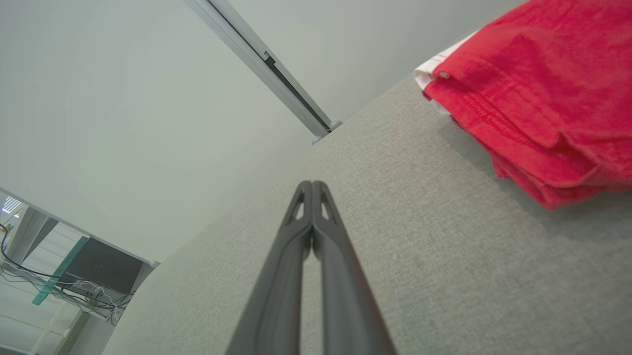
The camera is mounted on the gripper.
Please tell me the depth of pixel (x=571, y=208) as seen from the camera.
around 12.8 centimetres

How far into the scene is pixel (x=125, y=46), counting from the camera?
around 57.0 centimetres

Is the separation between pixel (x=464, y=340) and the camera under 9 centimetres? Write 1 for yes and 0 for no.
0

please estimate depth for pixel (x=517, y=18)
around 15.0 centimetres

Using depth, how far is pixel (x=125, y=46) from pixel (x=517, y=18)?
around 75.3 centimetres

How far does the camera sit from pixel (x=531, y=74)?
around 13.1 centimetres

